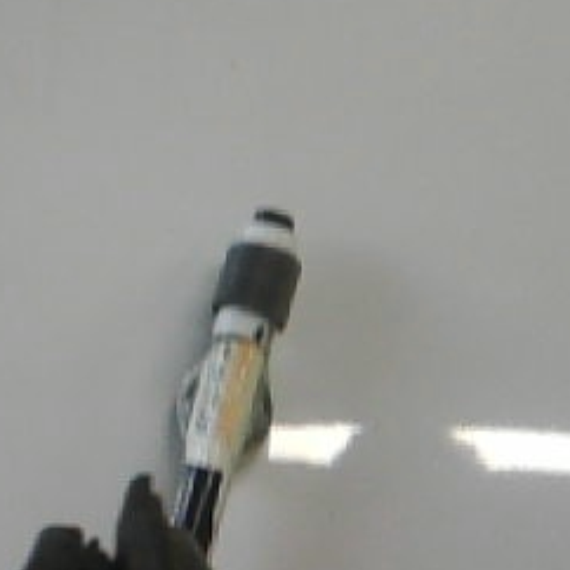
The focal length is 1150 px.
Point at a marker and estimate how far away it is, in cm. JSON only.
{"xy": [224, 392], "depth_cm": 34.7}
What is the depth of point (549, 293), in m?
0.367
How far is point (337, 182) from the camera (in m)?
0.378
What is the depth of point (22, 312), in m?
0.377
